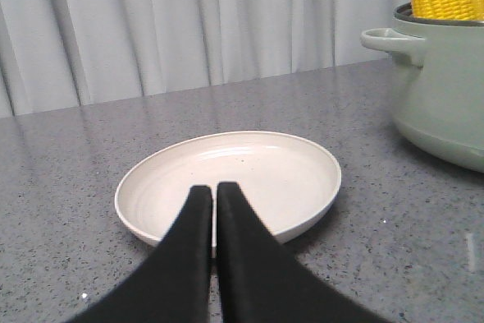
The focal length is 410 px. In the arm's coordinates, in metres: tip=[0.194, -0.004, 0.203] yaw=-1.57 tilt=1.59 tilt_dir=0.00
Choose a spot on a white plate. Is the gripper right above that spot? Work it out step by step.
White plate: pixel (287, 175)
Where the gripper would land: below the picture
Error right in the picture ≈ 0.057 m
Error up in the picture ≈ 0.240 m
Picture right, in the arm's axes = (cos(yaw), sin(yaw)) = (cos(-1.57), sin(-1.57)) = (0.001, -1.000)
Picture up, in the arm's axes = (-sin(yaw), cos(yaw)) = (1.000, 0.001)
Move = error right × picture right + error up × picture up = 0.057 × (0.001, -1.000) + 0.240 × (1.000, 0.001) = (0.240, -0.057) m
Goal = tip + move = (0.194, -0.004) + (0.240, -0.057) = (0.434, -0.061) m
Distance to move = √(0.240² + (-0.057)²) = 0.247 m
Lined up (within 0.02 m)? 0.247 ≥ 0.02, so no
